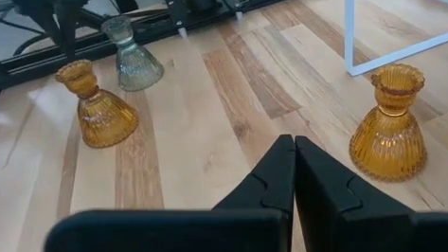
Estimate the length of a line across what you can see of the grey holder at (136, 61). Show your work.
True span: about 10.3 cm
Opposite edges: (122, 16), (144, 88)
Span in pixels = sqrt((144 - 122)^2 + (88 - 16)^2) = 75 px
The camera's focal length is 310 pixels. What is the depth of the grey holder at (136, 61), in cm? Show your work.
Depth = focal length * true span / span in pixels = 310 * 10.3 / 75 = 42.6 cm
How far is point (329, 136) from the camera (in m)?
0.315
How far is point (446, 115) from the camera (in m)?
0.312
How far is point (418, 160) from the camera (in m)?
0.264
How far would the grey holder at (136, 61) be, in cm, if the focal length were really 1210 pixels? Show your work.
Depth = focal length * true span / span in pixels = 1210 * 10.3 / 75 = 166.2 cm
